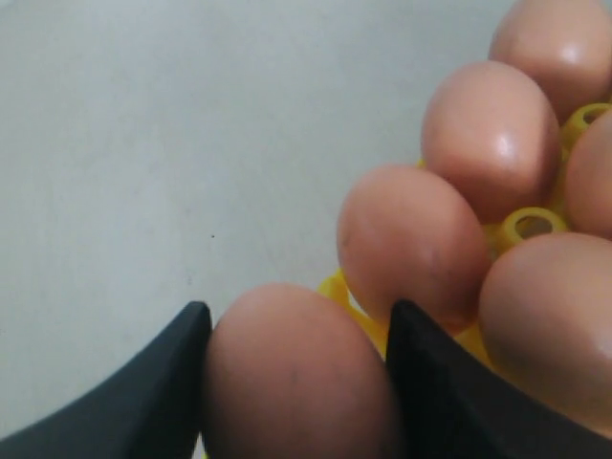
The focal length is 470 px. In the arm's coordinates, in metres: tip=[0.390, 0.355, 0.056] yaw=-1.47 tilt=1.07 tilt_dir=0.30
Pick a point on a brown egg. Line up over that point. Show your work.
Brown egg: pixel (296, 378)
Spot straight below the gripper: (302, 335)
Gap right in the picture ~ 0.006 m
Gap up in the picture ~ -0.019 m
Picture right, in the arm's axes = (cos(yaw), sin(yaw)) = (cos(-1.47), sin(-1.47)) = (0.101, -0.995)
Picture up, in the arm's axes = (-sin(yaw), cos(yaw)) = (0.995, 0.101)
Move = gap right * picture right + gap up * picture up = 0.006 * (0.101, -0.995) + (-0.019) * (0.995, 0.101) = (-0.018, -0.008) m
Goal = tip + move = (0.390, 0.355) + (-0.018, -0.008) = (0.372, 0.347) m
Length of the move = sqrt((-0.018)**2 + (-0.008)**2) = 0.01970 m
Lined up before moving (within 0.02 m)? 0.01970 < 0.02, so yes
